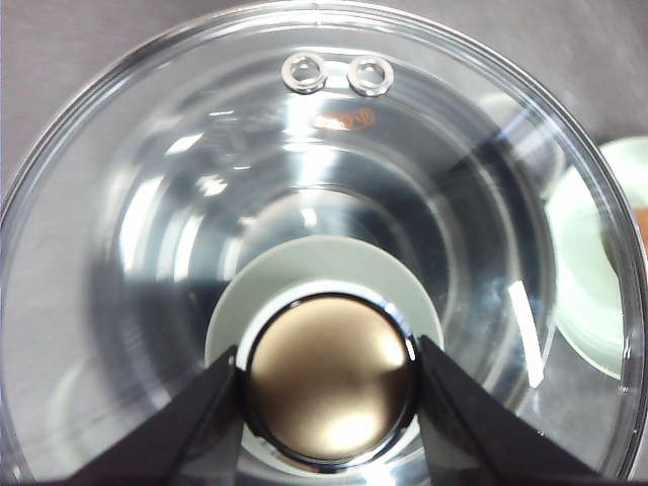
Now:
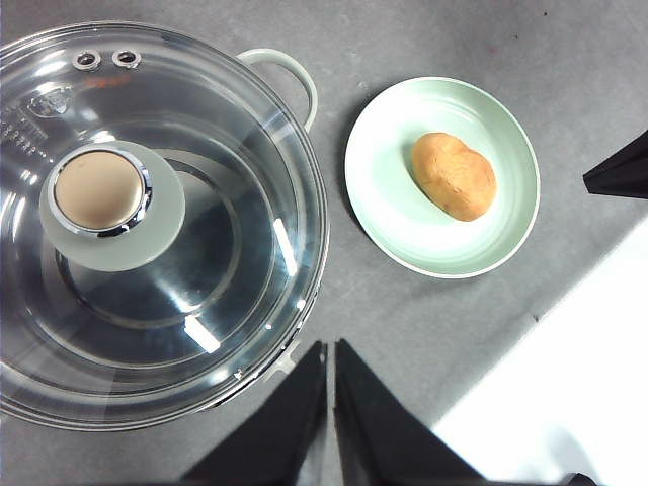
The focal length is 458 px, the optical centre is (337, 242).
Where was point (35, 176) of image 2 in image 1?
[216, 184]
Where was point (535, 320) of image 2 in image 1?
out of view
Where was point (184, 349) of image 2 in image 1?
hidden
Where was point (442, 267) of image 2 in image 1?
hidden
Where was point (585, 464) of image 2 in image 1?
out of view
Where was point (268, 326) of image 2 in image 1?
hidden
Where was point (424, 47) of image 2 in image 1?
out of view
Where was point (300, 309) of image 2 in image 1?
hidden
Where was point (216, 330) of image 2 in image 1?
hidden
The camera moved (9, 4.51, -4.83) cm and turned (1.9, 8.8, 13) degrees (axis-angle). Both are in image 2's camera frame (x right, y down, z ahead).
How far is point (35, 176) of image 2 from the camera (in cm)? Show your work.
Same point in image 1: (216, 184)
Lens distortion: small
Corrected for the turn = (216, 184) rotated by (-1.9, -8.8, -13) degrees = (129, 235)
Shift in x = 129 - 35 = 94 px
Pixels from centre = 129 - 337 = -208 px
Depth = (focal length × move right - pixels from centre × move ahead) / shift = (458 × 9 - (-208) × (-4.83)) / 94 = (4122 - 1004.64) / 94 = 3117.36 / 94 = 33.2 cm
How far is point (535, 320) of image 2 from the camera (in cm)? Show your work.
Same point in image 1: out of view, so can't triangulate
Estimated depth ≈ 47.4 cm
